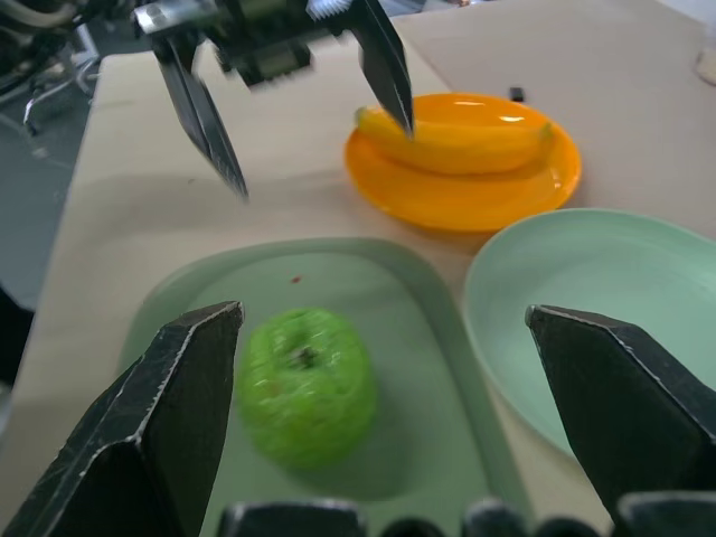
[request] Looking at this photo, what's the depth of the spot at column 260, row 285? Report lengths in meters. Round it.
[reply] 0.30 m, roughly.
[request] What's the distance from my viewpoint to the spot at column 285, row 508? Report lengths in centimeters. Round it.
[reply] 5 cm from the camera.
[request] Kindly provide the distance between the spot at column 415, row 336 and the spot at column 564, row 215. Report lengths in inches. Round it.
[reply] I get 6 in.
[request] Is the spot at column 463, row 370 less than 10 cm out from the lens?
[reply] No.
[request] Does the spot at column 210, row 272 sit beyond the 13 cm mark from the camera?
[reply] Yes.
